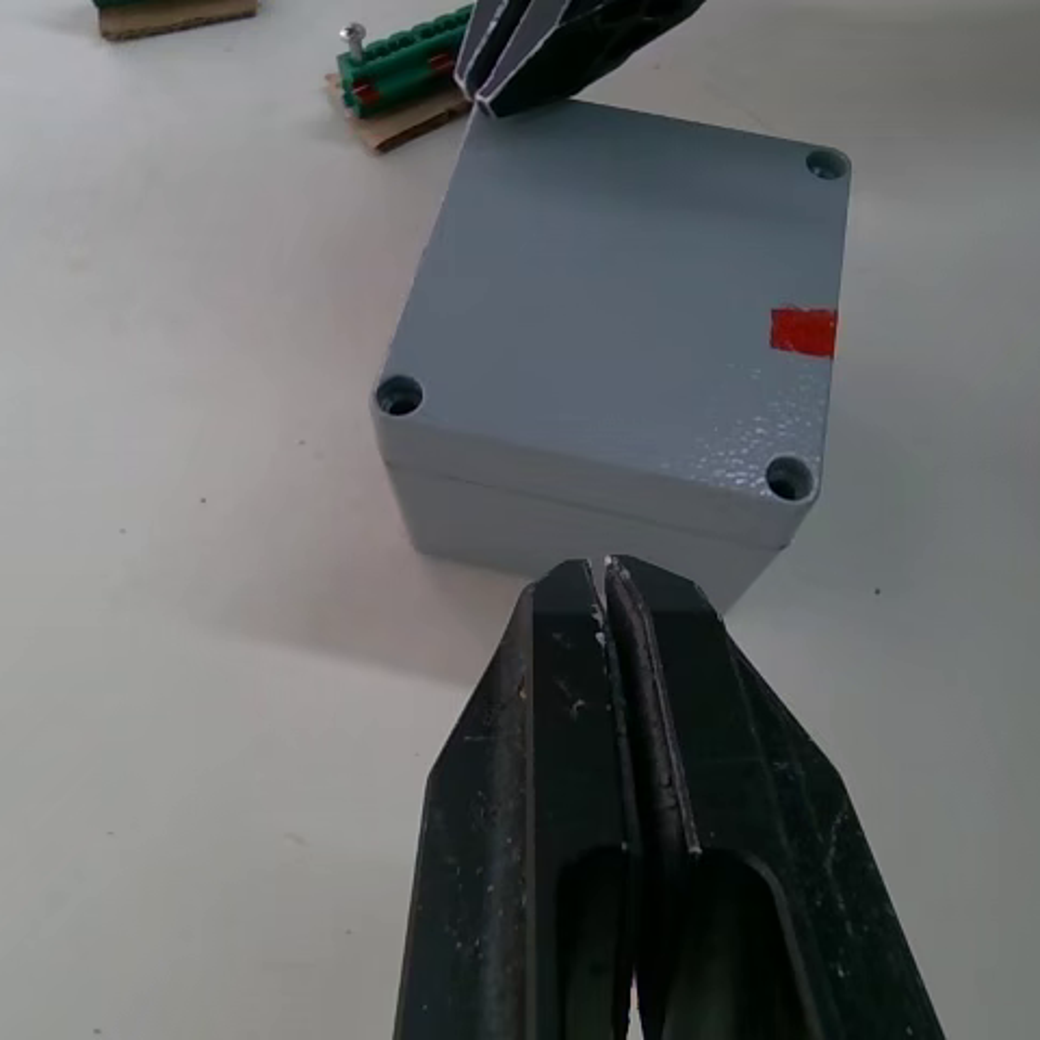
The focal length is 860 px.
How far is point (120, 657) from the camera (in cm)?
17.7
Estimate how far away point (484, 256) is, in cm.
14.5
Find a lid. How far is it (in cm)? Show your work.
Position in the image: (625, 302)
Edges: (418, 265), (833, 355)
Apparent size = sqrt((833 - 418)**2 + (355 - 265)**2) = 425 px
Actual size ~ 7.0 cm
Depth = focal length * actual size / apparent size = 860 * 7.0 / 425 = 14.2 cm
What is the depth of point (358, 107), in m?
0.226
